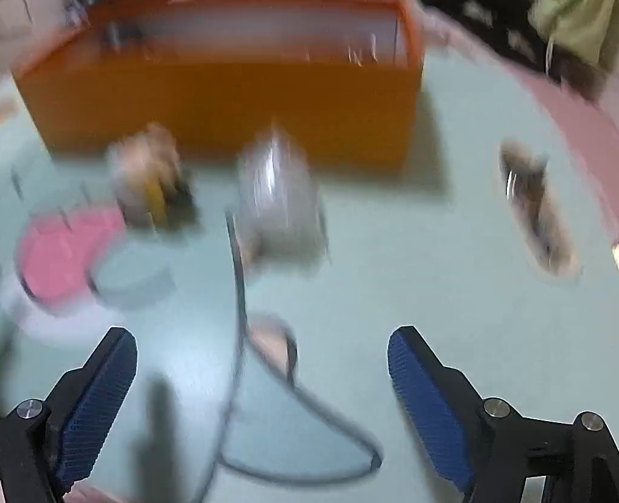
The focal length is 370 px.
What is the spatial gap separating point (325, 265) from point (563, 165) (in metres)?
0.19

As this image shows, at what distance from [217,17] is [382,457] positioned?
1.020 feet

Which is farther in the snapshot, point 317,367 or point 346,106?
point 346,106

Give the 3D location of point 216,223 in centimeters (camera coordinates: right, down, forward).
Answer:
(-4.5, -1.3, 17.5)

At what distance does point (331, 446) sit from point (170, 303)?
8.7 cm

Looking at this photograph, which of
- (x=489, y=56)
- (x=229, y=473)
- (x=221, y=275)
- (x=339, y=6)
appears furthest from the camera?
(x=489, y=56)

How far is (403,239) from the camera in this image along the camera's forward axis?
0.17 meters

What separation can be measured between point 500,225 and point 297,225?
0.355 ft

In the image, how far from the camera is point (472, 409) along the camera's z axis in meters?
0.07

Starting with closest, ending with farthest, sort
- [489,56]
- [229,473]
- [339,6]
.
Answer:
[229,473] → [339,6] → [489,56]

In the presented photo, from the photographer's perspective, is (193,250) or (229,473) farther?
(193,250)

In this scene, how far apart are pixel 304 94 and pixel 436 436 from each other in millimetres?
150

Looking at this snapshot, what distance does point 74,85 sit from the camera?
16.9 cm

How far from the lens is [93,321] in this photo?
0.457 feet

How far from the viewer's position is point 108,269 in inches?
6.14

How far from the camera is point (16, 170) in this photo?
201mm

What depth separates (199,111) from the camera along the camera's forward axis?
0.18 metres

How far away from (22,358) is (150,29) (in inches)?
10.61

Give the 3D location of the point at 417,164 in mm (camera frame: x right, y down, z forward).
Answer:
(64, -49, 206)

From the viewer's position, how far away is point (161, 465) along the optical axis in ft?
0.35

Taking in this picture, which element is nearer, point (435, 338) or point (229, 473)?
point (229, 473)

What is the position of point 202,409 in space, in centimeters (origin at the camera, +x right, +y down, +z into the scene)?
(-3.7, 5.7, 12.1)

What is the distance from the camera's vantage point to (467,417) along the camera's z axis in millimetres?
71
